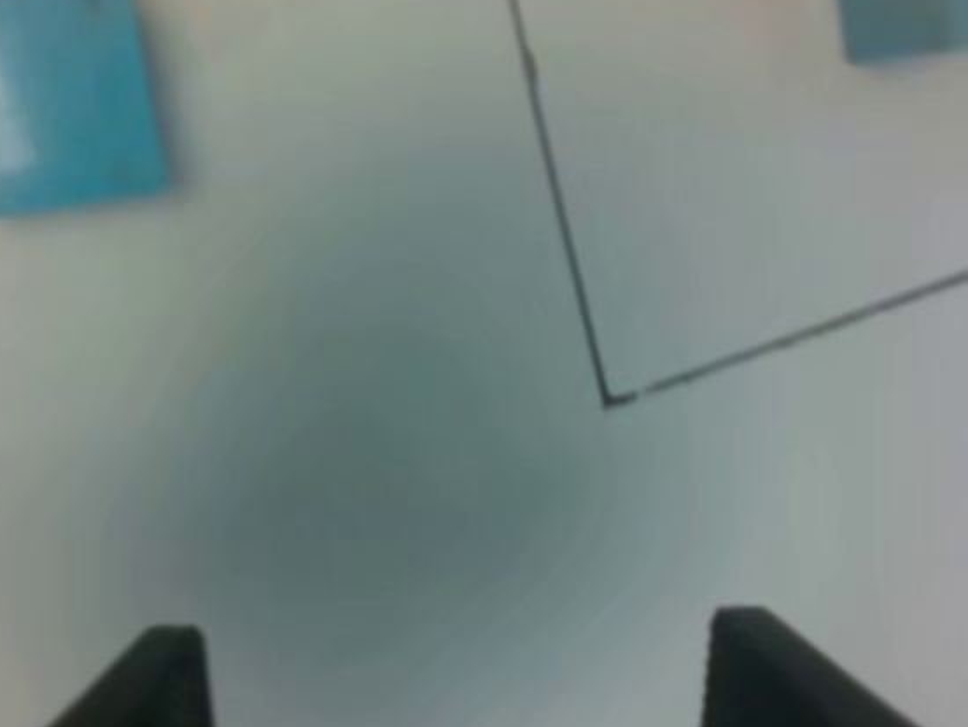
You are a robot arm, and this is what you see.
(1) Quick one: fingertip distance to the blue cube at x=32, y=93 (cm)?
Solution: 13.8
